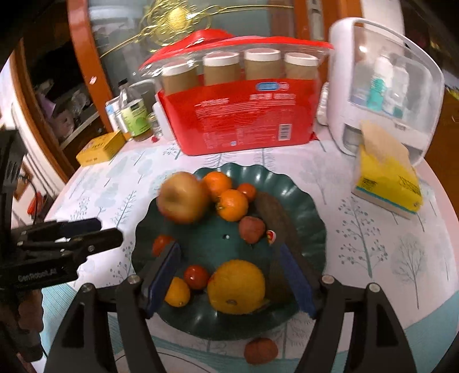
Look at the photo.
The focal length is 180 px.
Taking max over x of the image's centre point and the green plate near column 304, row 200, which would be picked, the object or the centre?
the object
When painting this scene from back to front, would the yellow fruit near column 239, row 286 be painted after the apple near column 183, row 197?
yes
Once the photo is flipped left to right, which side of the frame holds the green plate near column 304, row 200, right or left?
left
